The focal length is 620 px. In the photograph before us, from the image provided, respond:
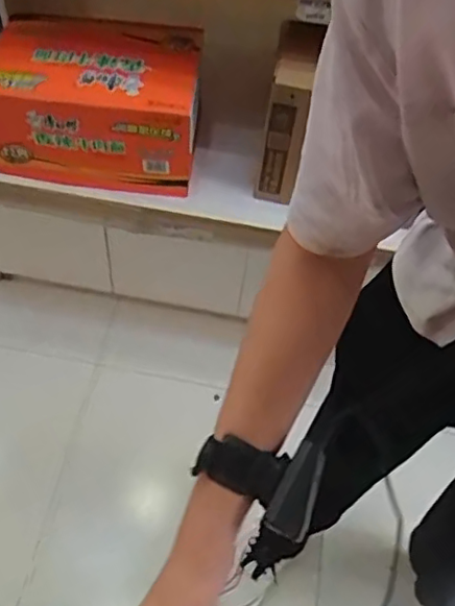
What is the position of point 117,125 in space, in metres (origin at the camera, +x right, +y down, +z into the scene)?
(-0.199, -0.321, 1.104)

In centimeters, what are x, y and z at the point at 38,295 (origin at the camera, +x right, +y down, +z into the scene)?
(-50.4, -2.0, 164.2)

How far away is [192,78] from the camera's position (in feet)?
3.666

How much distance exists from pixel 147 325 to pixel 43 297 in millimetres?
305

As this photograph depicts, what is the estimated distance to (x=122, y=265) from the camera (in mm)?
1486

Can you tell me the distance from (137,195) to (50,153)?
0.184 m

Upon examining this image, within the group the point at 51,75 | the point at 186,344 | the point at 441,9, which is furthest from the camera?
the point at 186,344

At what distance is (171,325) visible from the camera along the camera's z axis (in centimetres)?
156.3

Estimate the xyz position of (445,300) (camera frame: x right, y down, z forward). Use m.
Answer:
(0.211, -0.002, 0.611)

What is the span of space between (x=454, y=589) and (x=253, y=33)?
3.960ft

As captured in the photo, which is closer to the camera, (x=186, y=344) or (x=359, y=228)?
(x=359, y=228)

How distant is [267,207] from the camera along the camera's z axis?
4.066ft

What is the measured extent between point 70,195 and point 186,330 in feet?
1.653

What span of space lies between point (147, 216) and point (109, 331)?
0.450 meters

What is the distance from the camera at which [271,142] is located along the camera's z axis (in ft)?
3.617

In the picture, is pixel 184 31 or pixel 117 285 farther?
pixel 117 285

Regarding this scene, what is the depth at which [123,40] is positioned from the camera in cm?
113.7

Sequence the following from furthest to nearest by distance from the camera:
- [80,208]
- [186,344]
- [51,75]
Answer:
[186,344] → [80,208] → [51,75]

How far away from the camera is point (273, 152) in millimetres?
1133

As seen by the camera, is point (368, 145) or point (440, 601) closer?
point (368, 145)

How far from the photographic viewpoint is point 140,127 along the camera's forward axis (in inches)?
43.75

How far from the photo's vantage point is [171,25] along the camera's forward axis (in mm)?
1183

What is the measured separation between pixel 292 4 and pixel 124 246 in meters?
0.669
